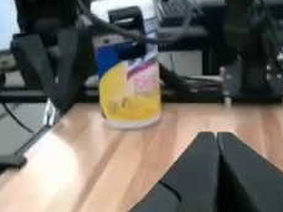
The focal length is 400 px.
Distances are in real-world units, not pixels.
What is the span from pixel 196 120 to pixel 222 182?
24.16 inches

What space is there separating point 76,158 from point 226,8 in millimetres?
358

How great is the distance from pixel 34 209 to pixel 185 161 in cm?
44.2

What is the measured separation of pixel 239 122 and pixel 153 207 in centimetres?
62.8

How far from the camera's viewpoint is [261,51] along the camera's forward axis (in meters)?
0.723

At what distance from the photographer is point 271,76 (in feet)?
2.470

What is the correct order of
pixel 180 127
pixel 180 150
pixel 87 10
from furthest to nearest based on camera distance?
pixel 180 127
pixel 180 150
pixel 87 10

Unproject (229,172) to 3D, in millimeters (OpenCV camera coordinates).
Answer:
(18, 14, 83)

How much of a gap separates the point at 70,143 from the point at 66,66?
306 mm

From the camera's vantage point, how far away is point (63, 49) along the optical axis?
0.380 m

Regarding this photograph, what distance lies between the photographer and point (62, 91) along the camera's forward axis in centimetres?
35.6

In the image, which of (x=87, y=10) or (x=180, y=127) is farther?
(x=180, y=127)

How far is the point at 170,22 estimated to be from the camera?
123.4 centimetres

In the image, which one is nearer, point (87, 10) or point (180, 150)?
point (87, 10)

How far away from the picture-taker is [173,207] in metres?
0.066

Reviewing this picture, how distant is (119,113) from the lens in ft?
2.222

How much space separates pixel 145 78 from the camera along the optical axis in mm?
660

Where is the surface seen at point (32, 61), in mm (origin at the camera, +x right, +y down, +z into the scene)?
(-98, -42, 378)

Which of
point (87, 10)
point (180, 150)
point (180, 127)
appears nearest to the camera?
point (87, 10)

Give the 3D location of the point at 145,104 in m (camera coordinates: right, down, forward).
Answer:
(0.009, -0.003, 0.674)

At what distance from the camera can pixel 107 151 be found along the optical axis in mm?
618
